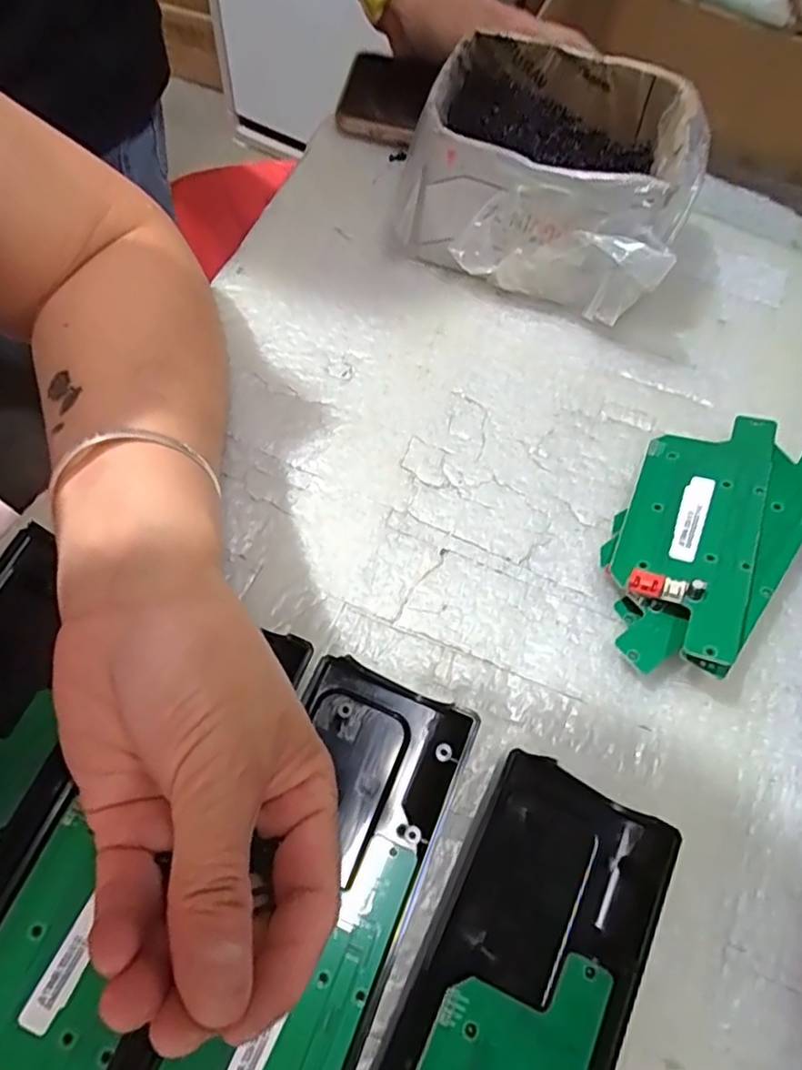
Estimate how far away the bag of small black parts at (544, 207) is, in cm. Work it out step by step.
Edge pixels: (418, 121), (688, 216)
Real span ≈ 15.1 cm
Span in the image = √((688 − 418)² + (216 − 121)²) = 286 px
Focal length ≈ 640 px
Depth = focal length × real span / span in the image = 640 × 15.1 / 286 = 33.8 cm
